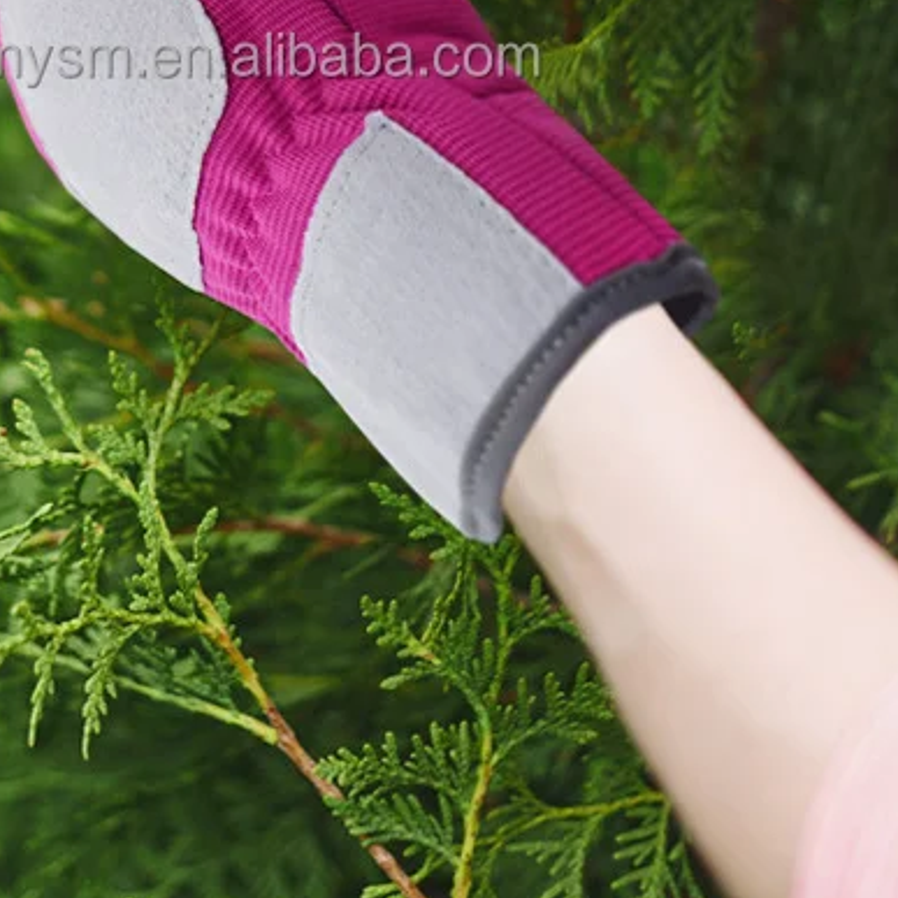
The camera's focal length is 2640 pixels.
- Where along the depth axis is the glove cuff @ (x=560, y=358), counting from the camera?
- ~0.497 m.
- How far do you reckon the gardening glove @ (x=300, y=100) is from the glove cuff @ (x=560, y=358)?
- ~0.086 m.
